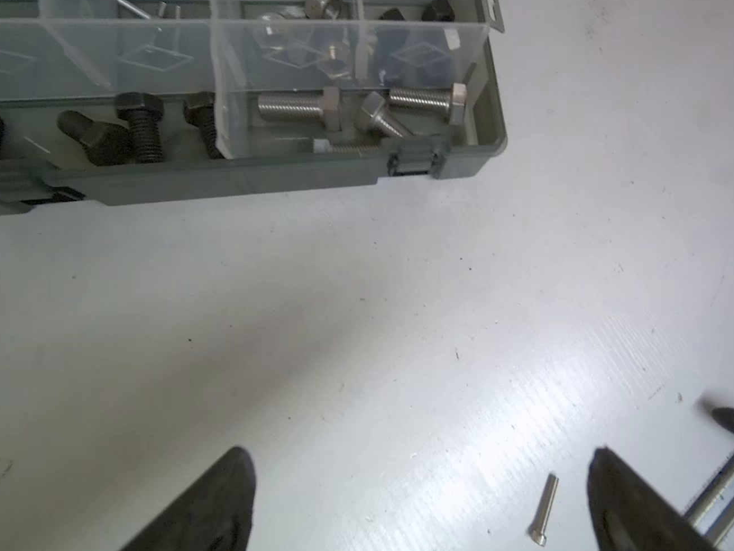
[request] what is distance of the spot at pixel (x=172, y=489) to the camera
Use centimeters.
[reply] 21.8
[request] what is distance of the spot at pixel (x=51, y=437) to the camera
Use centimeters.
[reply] 22.1
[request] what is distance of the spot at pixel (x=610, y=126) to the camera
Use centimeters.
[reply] 25.5
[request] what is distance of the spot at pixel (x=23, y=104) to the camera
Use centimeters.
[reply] 24.0
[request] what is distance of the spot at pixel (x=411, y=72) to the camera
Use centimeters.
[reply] 22.8
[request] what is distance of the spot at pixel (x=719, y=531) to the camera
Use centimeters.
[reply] 21.4
